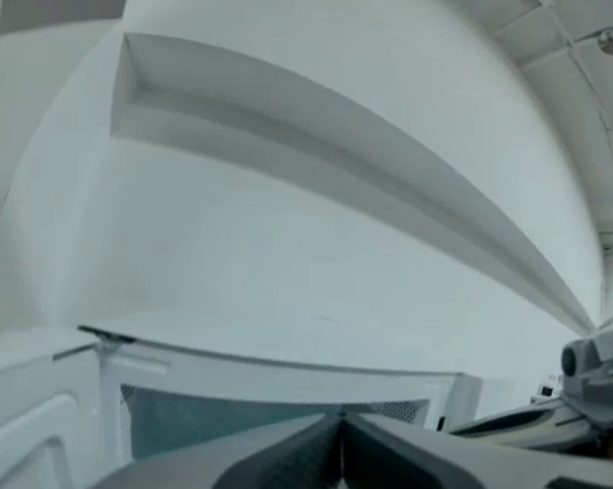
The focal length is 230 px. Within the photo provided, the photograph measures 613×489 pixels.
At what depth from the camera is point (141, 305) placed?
1.330ft

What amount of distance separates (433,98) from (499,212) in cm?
41.0

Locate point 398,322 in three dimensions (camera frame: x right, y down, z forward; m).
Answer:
(0.255, 0.210, 0.575)

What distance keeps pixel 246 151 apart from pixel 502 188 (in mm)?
782

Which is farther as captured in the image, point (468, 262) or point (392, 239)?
point (468, 262)

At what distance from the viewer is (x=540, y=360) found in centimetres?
88.7

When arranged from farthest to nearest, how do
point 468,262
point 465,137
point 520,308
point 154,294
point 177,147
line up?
1. point 520,308
2. point 468,262
3. point 465,137
4. point 177,147
5. point 154,294

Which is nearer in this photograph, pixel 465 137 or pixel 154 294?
pixel 154 294

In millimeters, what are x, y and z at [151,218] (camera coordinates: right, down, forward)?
(-315, -64, 449)

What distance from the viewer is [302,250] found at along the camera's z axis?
0.54 meters

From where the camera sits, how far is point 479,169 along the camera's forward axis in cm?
58.3

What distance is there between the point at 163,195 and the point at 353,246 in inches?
17.40

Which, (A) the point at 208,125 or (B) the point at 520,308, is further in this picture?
(B) the point at 520,308

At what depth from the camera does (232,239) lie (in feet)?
1.61

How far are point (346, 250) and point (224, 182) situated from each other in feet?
1.06

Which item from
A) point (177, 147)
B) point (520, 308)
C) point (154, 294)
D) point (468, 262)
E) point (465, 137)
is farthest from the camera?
point (520, 308)

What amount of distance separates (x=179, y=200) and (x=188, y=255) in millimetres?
118

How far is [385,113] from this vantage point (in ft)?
1.59

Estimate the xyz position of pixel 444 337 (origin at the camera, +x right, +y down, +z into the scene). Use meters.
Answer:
(0.451, 0.291, 0.621)

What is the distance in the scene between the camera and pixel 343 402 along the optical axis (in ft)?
0.51

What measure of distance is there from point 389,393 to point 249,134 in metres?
0.59

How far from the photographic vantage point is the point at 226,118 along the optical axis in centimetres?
54.6

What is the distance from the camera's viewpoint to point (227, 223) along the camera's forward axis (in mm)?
496
